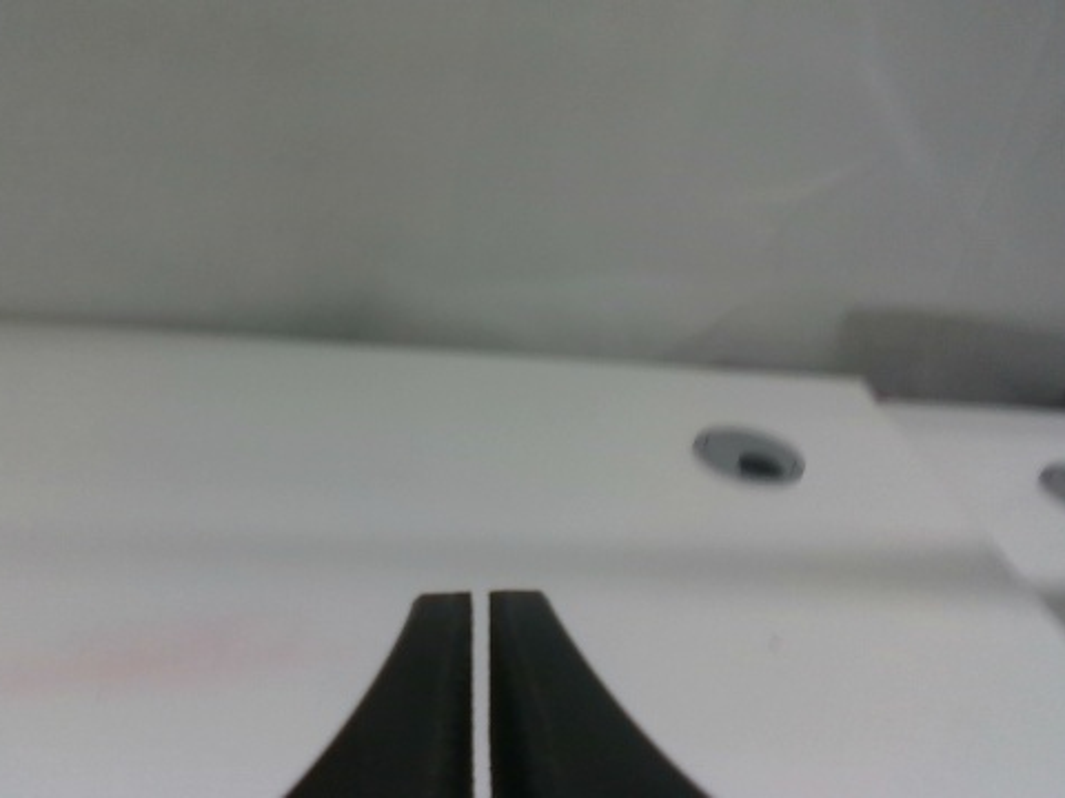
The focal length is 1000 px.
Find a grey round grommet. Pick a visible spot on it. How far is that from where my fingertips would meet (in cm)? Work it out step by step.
Where the fingertips would meet: pixel (493, 674), depth ~ 11.9 cm
Grey round grommet: pixel (753, 457), depth ~ 53.3 cm
Ahead = object depth - fingertip depth = 53.3 - 11.9 = 41.4 cm
Right of the fingertips ~ 16.4 cm
Down from the fingertips ~ -0.4 cm
Straight-line distance = sqrt(ahead**2 + right**2 + down**2) = sqrt(41.4**2 + 16.4**2 + (-0.4)**2) = 44.5 cm
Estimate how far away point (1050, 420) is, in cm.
64.0
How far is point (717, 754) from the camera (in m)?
0.343
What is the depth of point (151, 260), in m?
0.581
